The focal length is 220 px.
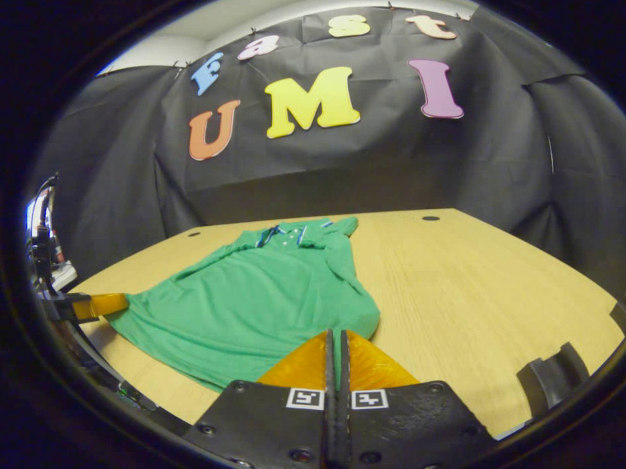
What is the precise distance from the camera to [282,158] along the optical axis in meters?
0.73

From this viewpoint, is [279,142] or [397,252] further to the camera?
[279,142]

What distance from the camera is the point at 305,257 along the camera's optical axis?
414 millimetres

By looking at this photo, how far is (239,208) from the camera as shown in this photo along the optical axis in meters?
0.85

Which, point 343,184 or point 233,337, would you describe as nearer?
point 233,337

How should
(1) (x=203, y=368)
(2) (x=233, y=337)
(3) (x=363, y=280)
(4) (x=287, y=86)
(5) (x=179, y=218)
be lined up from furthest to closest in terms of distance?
(5) (x=179, y=218) > (4) (x=287, y=86) > (3) (x=363, y=280) > (2) (x=233, y=337) > (1) (x=203, y=368)

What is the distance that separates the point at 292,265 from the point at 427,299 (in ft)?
0.80

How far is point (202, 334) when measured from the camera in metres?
0.21

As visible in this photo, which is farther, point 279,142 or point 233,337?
point 279,142

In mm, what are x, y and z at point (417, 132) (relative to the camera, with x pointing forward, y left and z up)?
(552, -320, 379)

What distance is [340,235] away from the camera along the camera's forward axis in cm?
48.1

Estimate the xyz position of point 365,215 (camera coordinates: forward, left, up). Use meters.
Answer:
(0.695, -0.175, 0.073)

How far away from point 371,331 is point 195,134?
115.0 cm

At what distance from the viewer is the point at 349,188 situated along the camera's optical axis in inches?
27.82

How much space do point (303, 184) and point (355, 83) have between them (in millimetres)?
478

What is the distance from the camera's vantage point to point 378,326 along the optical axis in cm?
20.3

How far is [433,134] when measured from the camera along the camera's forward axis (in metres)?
0.54

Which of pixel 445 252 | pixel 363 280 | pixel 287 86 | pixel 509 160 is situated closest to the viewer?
pixel 363 280

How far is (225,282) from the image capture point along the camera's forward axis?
1.134 ft

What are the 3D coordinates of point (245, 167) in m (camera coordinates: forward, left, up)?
(0.778, 0.271, 0.297)

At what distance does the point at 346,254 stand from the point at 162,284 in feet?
1.28

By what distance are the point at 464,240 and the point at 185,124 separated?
4.384 ft

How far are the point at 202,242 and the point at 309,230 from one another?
37.7cm
